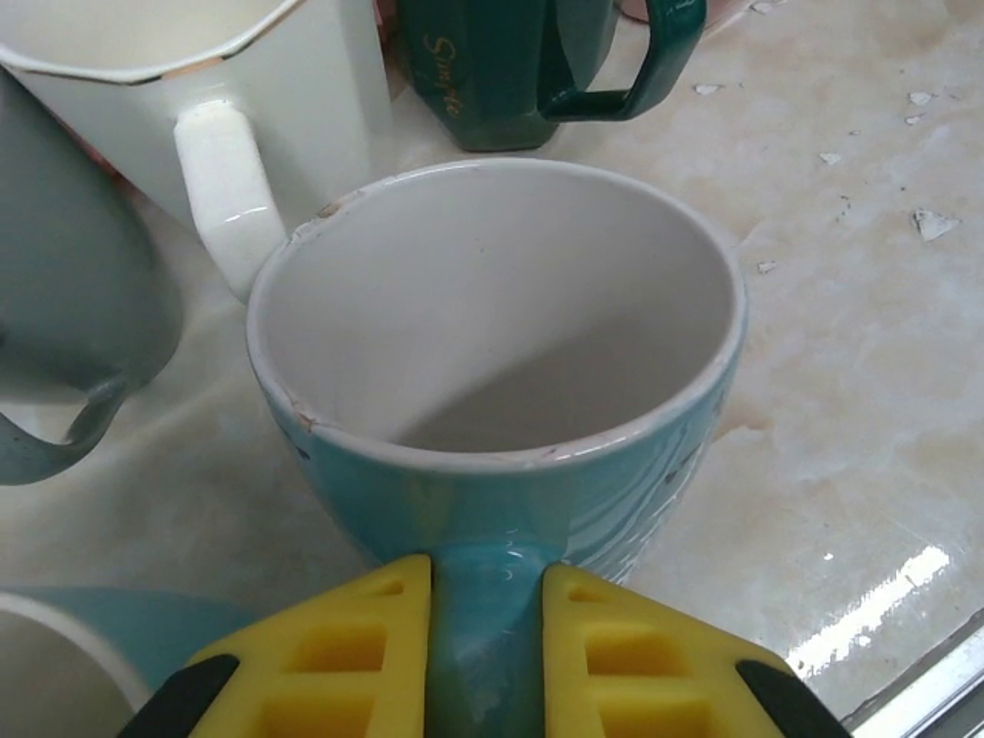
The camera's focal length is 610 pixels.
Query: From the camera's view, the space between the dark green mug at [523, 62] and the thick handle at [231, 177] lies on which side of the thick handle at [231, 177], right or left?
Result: right
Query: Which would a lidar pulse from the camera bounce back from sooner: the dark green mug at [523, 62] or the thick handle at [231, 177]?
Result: the thick handle
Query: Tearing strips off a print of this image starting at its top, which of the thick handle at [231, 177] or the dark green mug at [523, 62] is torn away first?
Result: the dark green mug
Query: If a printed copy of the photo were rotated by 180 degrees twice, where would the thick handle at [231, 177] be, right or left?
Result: left
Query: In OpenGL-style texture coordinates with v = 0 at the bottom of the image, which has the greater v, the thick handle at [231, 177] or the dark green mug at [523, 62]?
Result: the dark green mug
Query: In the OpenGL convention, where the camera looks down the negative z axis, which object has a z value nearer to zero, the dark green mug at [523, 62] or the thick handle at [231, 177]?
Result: the thick handle
